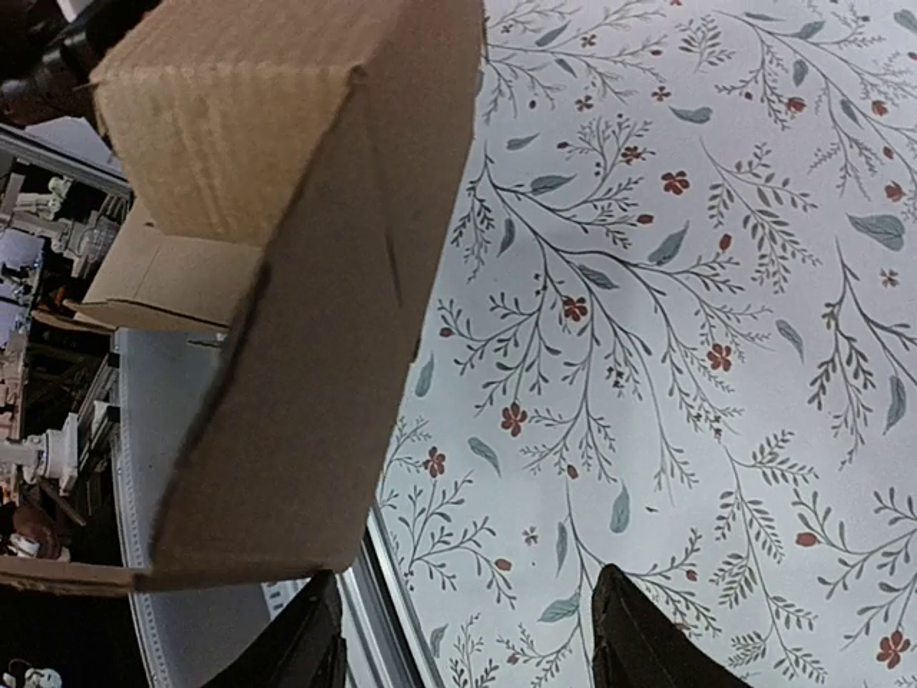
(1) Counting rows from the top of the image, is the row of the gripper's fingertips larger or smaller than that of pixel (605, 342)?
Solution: The row number is larger for the gripper's fingertips.
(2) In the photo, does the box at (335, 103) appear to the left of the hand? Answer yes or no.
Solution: Yes
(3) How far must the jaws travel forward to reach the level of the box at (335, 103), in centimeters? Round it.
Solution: Roughly 1 centimeter.
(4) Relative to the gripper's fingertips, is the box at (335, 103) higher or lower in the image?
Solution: The box at (335, 103) is higher in the image.
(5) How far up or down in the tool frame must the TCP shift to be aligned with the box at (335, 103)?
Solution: Shift 9.1 cm up.
